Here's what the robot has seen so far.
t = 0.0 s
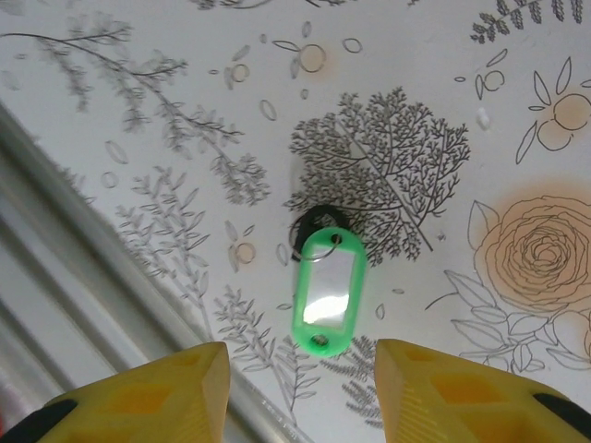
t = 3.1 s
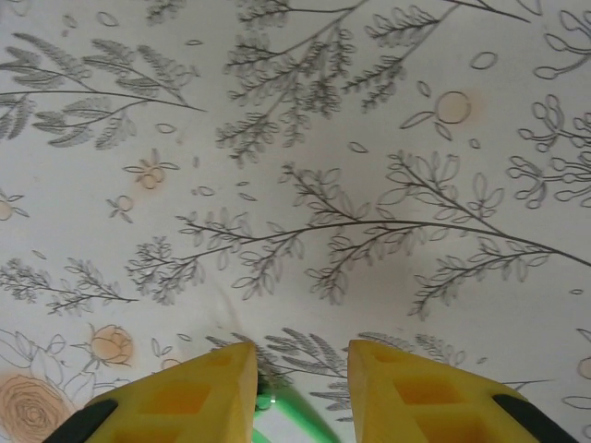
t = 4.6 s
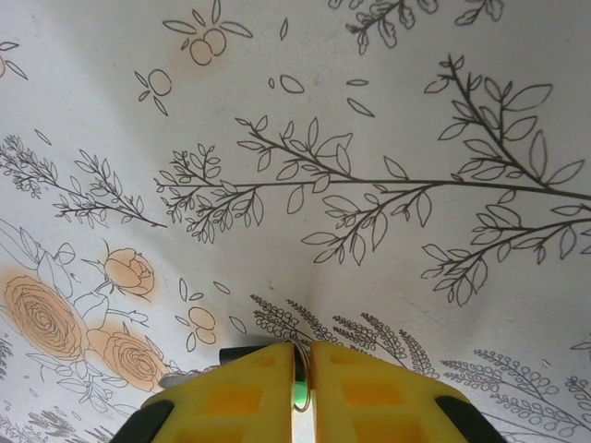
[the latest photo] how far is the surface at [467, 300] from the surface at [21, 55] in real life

approx. 120 mm

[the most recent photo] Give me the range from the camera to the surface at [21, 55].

approx. 88 mm

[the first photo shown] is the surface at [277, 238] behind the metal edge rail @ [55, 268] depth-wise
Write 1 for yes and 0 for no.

0

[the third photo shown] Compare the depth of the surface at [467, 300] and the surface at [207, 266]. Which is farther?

the surface at [207, 266]

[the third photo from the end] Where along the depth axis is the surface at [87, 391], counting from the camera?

approx. 67 mm

